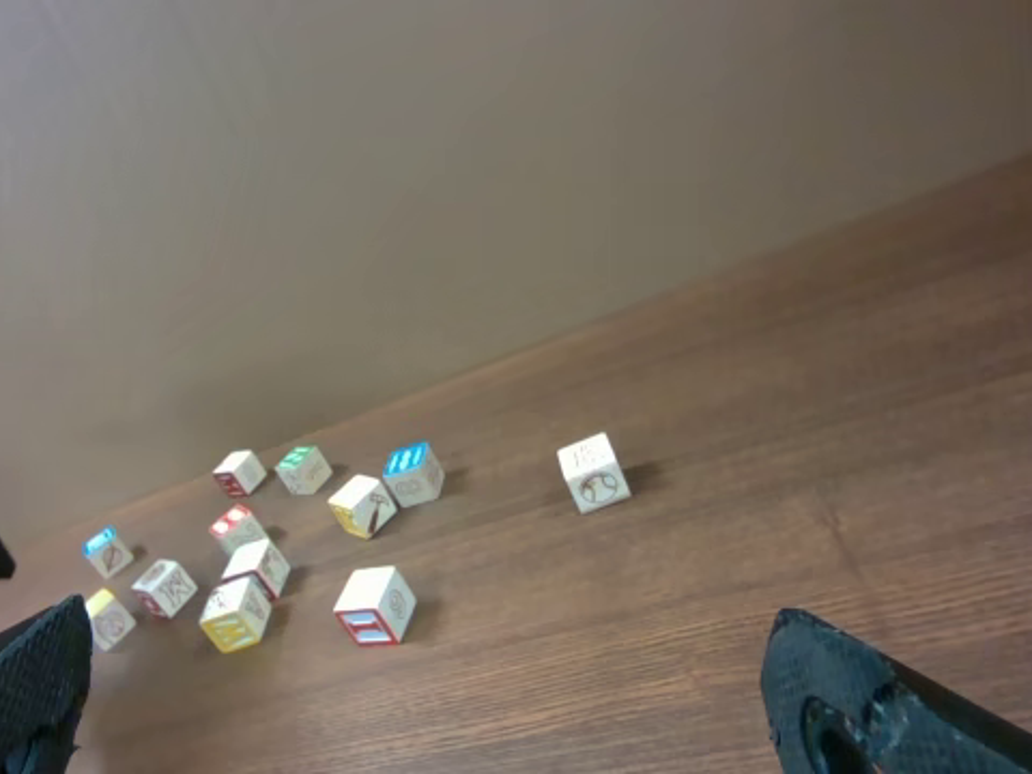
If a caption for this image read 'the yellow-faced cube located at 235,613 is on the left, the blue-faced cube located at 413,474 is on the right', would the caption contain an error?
no
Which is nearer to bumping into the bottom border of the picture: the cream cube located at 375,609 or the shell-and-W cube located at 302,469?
the cream cube
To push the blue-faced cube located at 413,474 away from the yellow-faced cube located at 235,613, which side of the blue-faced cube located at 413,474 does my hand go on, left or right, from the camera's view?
left
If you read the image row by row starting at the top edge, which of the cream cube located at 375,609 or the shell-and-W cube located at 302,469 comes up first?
the shell-and-W cube
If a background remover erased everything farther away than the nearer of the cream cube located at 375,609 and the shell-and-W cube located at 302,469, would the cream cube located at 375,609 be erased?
no
